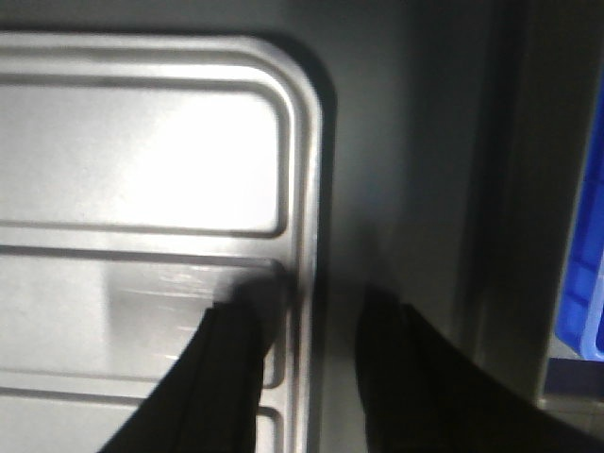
(1) Answer this for the image: the point at [144, 226] closer to the camera than the point at [368, 372]? Return a boolean.
Solution: false
(2) Give me the direct distance from the point at [286, 159] to the point at [81, 50]. A rough figure will do. Spell it out.
Solution: five centimetres
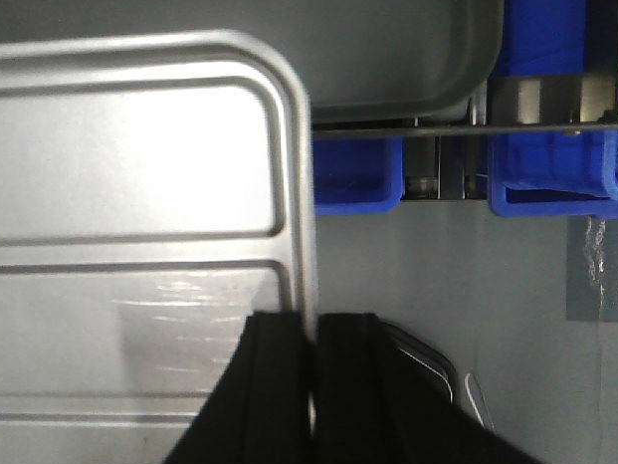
(3) Answer this for the image: the point at [344, 273] closer to the camera than the point at [208, 285]? Return a boolean.
Solution: false
(4) Give me the direct distance from the point at [208, 285] to the point at [336, 397]. A rough figure will do. Spell it out.
Solution: six centimetres
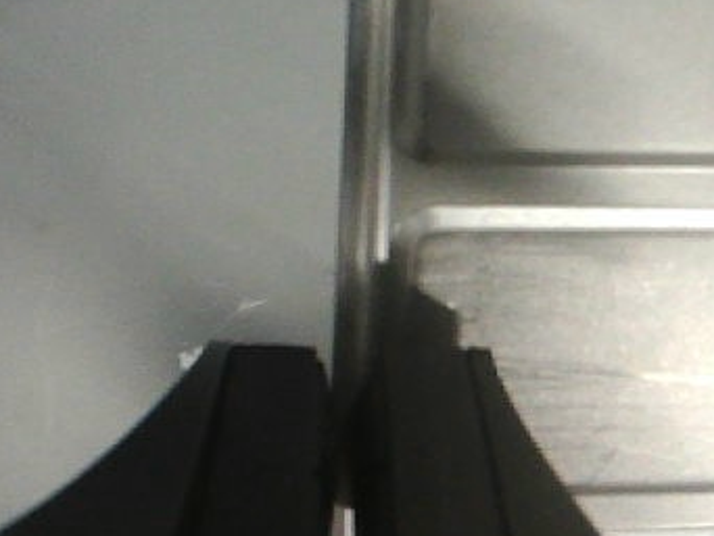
(5) Answer this for the image: the point at [328, 457] closer to the camera than the point at [412, 67]? Return a boolean.
Solution: true
(6) Give me the direct distance from the point at [228, 393] to the point at [328, 457]. A rough figure will do. Spell it out.
Solution: one centimetre
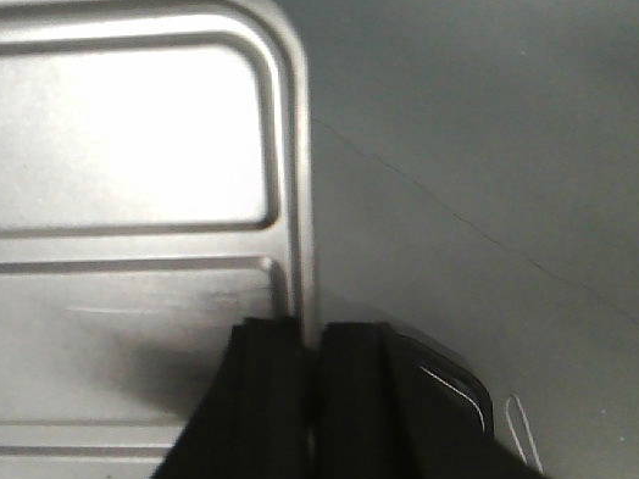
(7) Give me the direct distance from the point at [145, 233] to the point at [27, 126]. A rough figure will do. Spell it out.
Solution: three centimetres
